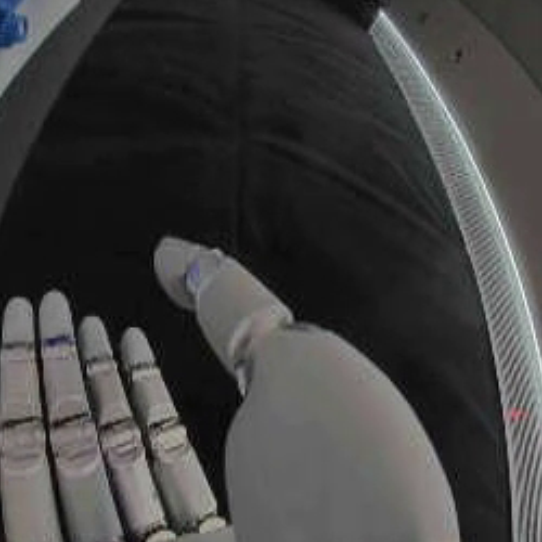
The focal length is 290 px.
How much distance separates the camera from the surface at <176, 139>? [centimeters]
Relative to the camera, the surface at <176, 139> sits at a depth of 78.2 cm.
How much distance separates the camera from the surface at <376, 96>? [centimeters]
Relative to the camera, the surface at <376, 96> sits at a depth of 170.2 cm.
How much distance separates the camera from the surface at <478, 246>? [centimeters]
Relative to the camera, the surface at <478, 246> sits at a depth of 144.6 cm.
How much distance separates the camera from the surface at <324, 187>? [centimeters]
Relative to the camera, the surface at <324, 187> sits at a depth of 97.5 cm.
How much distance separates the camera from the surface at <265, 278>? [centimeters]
Relative to the camera, the surface at <265, 278> sits at a depth of 71.1 cm.
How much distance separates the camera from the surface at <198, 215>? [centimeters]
Relative to the camera, the surface at <198, 215> sits at a depth of 70.0 cm.
